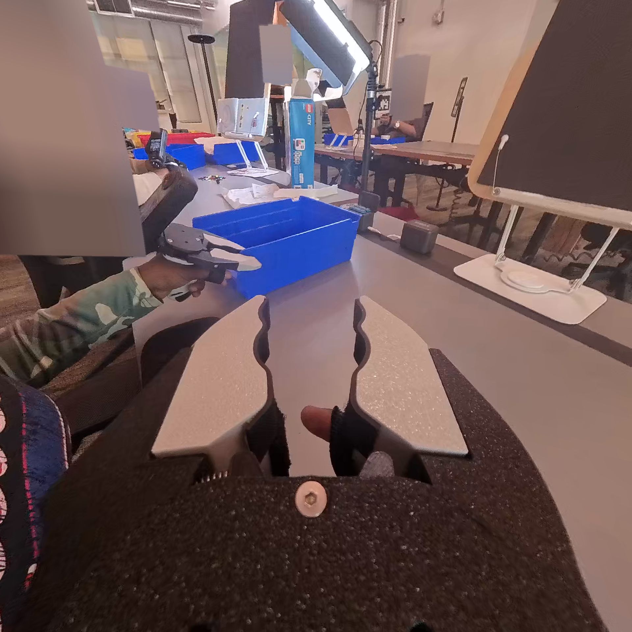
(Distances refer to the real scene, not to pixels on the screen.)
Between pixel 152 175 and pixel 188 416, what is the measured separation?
3.413 ft

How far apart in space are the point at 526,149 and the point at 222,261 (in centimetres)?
52.6

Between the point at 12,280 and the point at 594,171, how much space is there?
3185 millimetres

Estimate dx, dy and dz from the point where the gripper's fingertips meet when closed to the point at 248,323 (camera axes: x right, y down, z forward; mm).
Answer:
(-25, 11, -40)

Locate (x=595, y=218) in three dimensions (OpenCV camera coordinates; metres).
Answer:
(0.408, -0.142, 0.386)

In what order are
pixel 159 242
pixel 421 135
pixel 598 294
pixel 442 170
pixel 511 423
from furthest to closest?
pixel 421 135, pixel 442 170, pixel 598 294, pixel 159 242, pixel 511 423

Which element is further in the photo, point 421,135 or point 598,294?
point 421,135

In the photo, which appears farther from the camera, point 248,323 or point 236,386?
point 248,323

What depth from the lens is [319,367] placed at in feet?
1.191

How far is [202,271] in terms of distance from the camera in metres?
0.378

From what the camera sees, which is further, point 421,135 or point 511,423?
point 421,135

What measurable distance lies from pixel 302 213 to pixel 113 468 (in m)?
0.693

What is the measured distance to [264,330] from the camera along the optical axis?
4.02 inches

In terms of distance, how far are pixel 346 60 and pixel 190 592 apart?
1038 mm

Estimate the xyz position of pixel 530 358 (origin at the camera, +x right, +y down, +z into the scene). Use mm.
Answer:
(303, 60, 374)

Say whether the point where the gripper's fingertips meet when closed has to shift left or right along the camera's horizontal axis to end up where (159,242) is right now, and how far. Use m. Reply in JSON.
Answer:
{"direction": "left", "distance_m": 0.197}

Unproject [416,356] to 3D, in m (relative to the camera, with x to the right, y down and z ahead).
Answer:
(0.034, 0.014, 0.090)

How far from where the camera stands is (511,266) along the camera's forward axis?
574mm

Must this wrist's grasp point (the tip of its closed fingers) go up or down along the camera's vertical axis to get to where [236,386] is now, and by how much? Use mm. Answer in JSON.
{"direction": "down", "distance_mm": 29}

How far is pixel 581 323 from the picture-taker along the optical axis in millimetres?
434

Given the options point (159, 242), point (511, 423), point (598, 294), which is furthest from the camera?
point (598, 294)

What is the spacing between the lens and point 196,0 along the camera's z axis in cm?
452.0

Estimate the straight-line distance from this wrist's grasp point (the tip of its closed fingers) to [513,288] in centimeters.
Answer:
53.3

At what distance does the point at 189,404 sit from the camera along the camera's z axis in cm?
7.2

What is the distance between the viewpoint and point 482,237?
154.8 centimetres

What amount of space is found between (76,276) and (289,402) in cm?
95.4

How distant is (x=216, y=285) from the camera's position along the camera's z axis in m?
0.529
